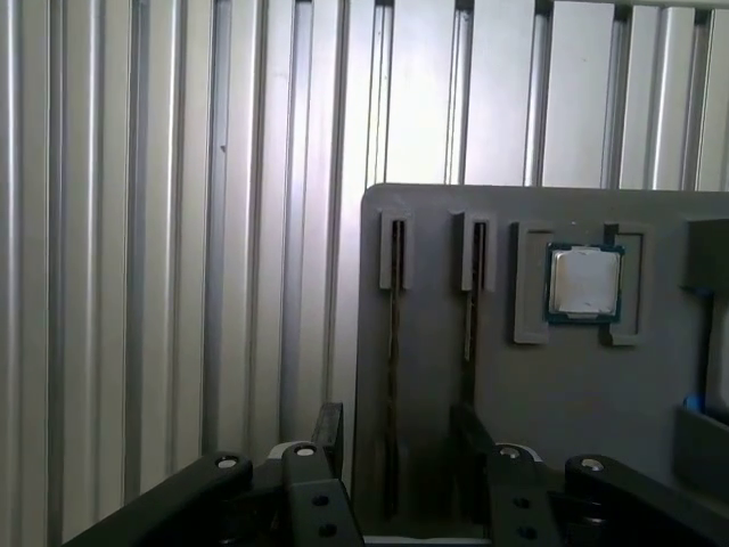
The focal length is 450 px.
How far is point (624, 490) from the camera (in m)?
0.09
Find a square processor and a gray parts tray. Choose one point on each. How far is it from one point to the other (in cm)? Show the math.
Square processor: pixel (583, 272), depth ≈ 20.6 cm
Gray parts tray: pixel (461, 270), depth ≈ 20.9 cm
Difference in the image plane ≈ 5.6 cm
Depth difference = 20.9 − 20.6 = 0.3 cm
Straight-line distance = √(difference in the image plane² + depth difference²) = √(5.6² + 0.3²) = 5.6 cm
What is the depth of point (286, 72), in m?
0.22
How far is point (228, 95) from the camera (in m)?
0.22
